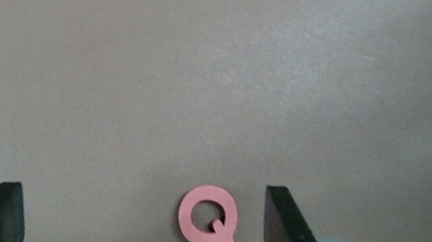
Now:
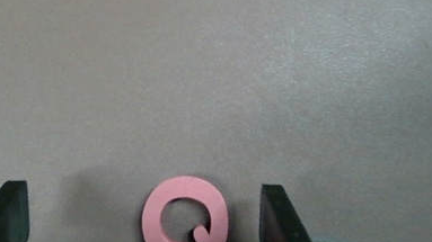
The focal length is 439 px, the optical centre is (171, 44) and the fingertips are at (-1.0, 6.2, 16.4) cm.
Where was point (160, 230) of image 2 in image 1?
[191, 221]
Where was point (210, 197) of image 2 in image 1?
[226, 201]
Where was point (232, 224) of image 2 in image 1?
[239, 219]
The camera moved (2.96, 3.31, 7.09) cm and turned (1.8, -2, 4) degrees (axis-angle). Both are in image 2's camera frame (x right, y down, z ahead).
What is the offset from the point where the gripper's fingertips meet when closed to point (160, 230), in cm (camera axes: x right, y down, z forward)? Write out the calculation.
Same point in image 1: (191, 221)
Lens distortion: small
Without the rotation = (191, 221) rotated by (-1.8, 2, -4) degrees = (220, 235)
Shift in x = 220 - 160 = 60 px
Pixels from centre = 220 - 171 = 49 px
Depth = (focal length · move right - pixels from centre · move ahead) / shift = (439 · 2.96 - 49 · 7.09) / 60 = (1299.44 - 347.41) / 60 = 952.03 / 60 = 15.9 cm
Right of the camera = (x - centre x) · depth / focal length = (160 - 171) · 15.9 / 439 = -0.4 cm
Down from the camera = (y - centre y) · depth / focal length = (230 - 44) · 15.9 / 439 = 6.7 cm
From the fingertips = (right, down, depth) - fingertips = (-0.4, 6.7, 15.9) - (-1.0, 6.2, 16.4) = (0.6, 0.5, -0.5) cm
If I closed now, would that point be between the fingertips? yes
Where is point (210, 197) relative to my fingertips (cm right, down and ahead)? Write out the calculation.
Same point in image 1: (226, 201)
Lens distortion: small
Without the rotation = (226, 201) rotated by (-1.8, 2, -4) degrees = (254, 213)
Shift in x = 254 - 210 = 44 px
Pixels from centre = 254 - 171 = 83 px
Depth = (focal length · move right - pixels from centre · move ahead) / shift = (439 · 2.96 - 83 · 7.09) / 44 = (1299.44 - 588.47) / 44 = 710.97 / 44 = 16.2 cm
Right of the camera = (x - centre x) · depth / focal length = (210 - 171) · 16.2 / 439 = 1.4 cm
Down from the camera = (y - centre y) · depth / focal length = (197 - 44) · 16.2 / 439 = 5.6 cm
From the fingertips = (right, down, depth) - fingertips = (1.4, 5.6, 16.2) - (-1.0, 6.2, 16.4) = (2.4, -0.6, -0.2) cm
If I closed now, would that point be between the fingertips? maybe
